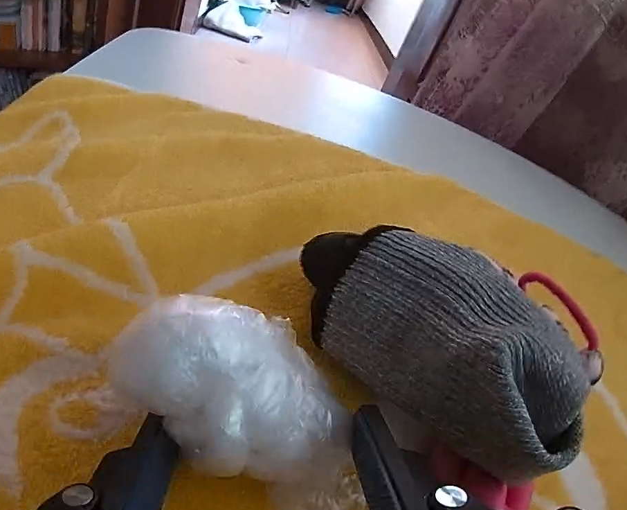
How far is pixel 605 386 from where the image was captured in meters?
0.212

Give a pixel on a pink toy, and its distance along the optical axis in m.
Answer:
[491,485], 0.105 m

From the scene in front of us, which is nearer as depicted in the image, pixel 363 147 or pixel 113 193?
pixel 113 193

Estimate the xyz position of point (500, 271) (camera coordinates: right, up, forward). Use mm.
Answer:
(61, -4, 130)

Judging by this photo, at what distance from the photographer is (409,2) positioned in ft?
9.835

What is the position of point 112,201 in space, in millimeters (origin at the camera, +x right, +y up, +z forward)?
(-88, 25, 173)

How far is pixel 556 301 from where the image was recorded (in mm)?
249

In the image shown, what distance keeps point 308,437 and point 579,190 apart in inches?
21.74

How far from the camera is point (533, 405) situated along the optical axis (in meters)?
0.099

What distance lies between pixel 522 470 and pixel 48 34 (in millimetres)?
1363

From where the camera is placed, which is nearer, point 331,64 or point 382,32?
point 331,64

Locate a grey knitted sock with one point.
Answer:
[453, 353]

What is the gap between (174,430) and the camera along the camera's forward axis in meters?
0.096

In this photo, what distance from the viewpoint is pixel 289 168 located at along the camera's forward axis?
0.775ft

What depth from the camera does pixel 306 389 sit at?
0.110 m

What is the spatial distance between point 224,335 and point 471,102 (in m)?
0.504

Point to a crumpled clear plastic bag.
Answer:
(221, 381)

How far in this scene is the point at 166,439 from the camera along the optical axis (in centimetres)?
9.4

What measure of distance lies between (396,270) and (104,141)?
0.168 m
